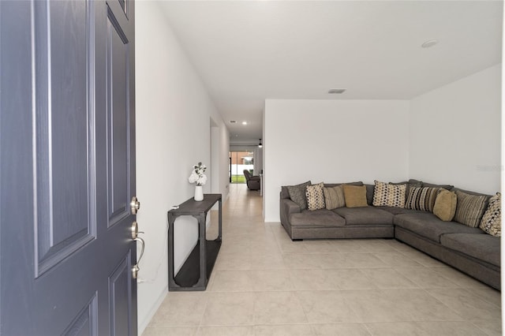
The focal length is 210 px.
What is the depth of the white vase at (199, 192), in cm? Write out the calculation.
Endpoints: (199, 185), (199, 201)
True size ≈ 21.0 cm
Size in pixels = 201 - 185 = 16 px
Distance = focal length × true size / size in pixels = 210 × 21.0 / 16 = 275.6 cm
